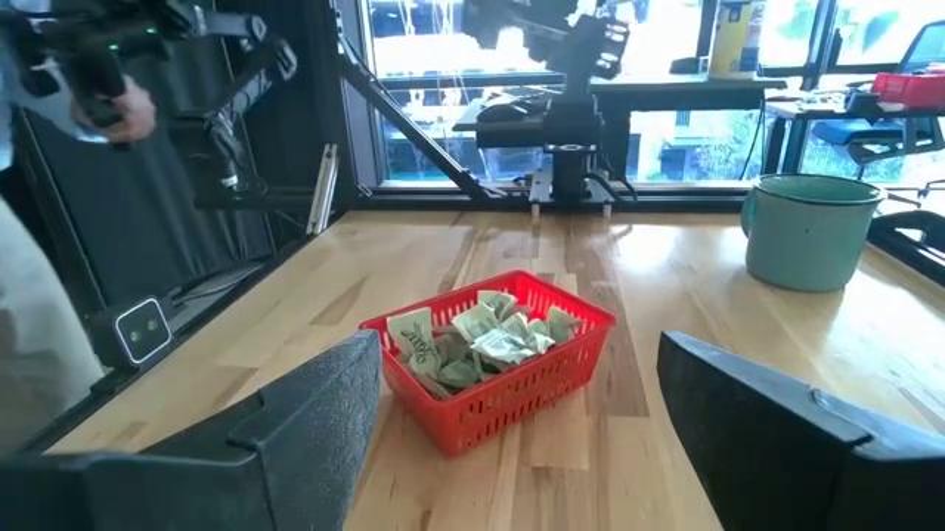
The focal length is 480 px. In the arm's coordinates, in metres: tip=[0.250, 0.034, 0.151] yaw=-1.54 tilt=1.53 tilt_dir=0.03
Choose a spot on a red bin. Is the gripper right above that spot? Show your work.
Red bin: at (461, 419)
Where the gripper would land: below the picture
Gap right in the picture ≈ -0.029 m
Gap up in the picture ≈ 0.139 m
Picture right, in the arm's axes = (cos(yaw), sin(yaw)) = (cos(-1.54), sin(-1.54)) = (0.031, -1.000)
Picture up, in the arm's axes = (-sin(yaw), cos(yaw)) = (1.000, 0.031)
Move = gap right × picture right + gap up × picture up = -0.029 × (0.031, -1.000) + 0.139 × (1.000, 0.031) = (0.138, 0.033) m
New position = tip + move = (0.250, 0.034) + (0.138, 0.033) = (0.388, 0.067) m
Length of the move = √(0.138² + 0.033²) = 0.142 m
Lined up (within 0.02 m)? 0.142 ≥ 0.02, so no
